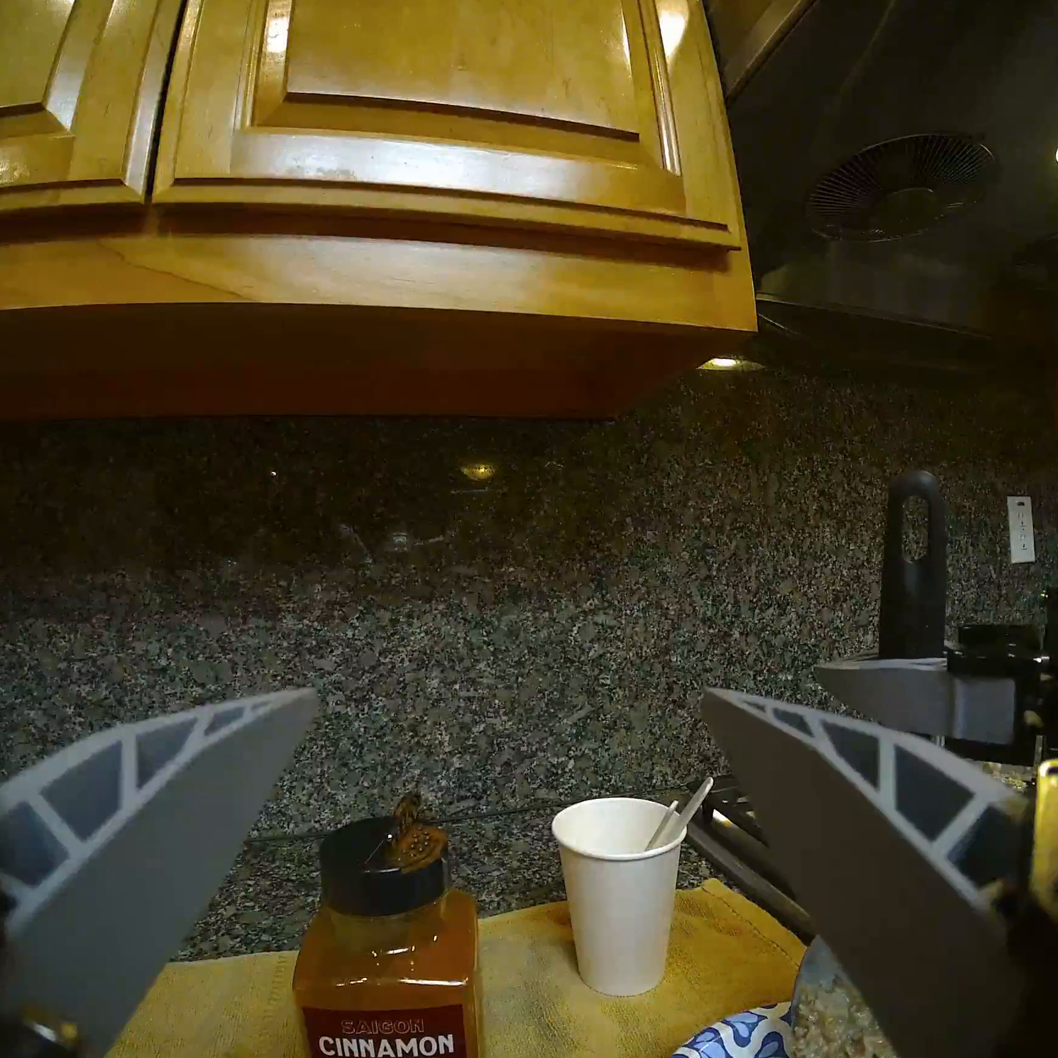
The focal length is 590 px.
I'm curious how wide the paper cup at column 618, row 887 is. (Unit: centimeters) I'd put it at 6.8 centimeters.
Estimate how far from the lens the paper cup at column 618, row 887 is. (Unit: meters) It's 0.342 meters away.
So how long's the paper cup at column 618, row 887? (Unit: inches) around 5.0 inches
